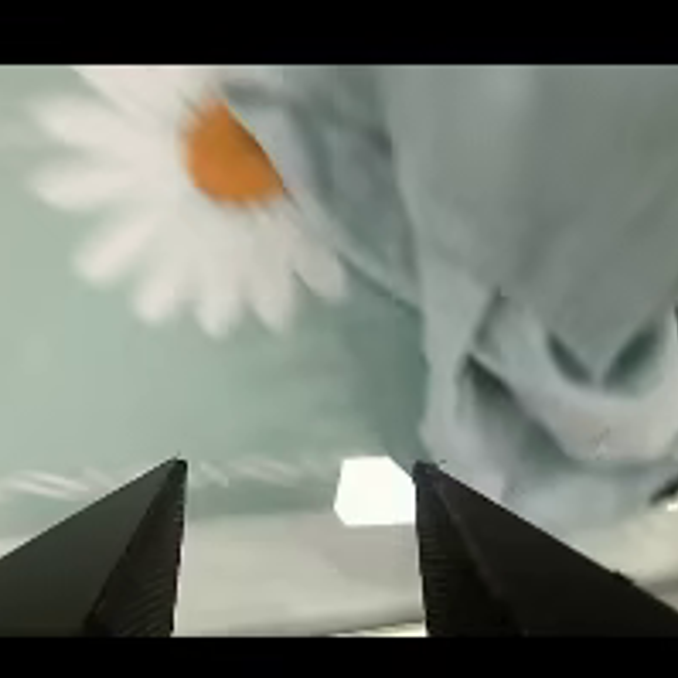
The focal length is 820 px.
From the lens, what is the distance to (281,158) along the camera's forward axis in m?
0.257

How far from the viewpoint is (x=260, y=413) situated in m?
0.278

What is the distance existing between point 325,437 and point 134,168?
0.112m

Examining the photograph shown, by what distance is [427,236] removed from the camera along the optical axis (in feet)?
0.917

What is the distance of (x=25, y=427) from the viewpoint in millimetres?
255

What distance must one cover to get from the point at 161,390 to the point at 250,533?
0.065 metres

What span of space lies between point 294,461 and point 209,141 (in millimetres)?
113

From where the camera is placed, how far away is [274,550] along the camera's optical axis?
297 mm

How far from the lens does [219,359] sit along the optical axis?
0.877ft

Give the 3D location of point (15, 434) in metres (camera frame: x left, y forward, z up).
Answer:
(0.102, 0.254, -0.030)

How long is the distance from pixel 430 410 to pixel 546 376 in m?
0.047

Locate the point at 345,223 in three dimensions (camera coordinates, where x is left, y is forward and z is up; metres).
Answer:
(-0.002, 0.269, 0.038)

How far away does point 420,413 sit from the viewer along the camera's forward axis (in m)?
0.298

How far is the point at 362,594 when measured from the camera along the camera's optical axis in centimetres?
31.6

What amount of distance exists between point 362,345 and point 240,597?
0.105 meters

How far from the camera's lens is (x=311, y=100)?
0.837 feet

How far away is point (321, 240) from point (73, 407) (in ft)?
0.315

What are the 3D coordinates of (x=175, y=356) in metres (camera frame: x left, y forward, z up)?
(0.053, 0.262, -0.005)
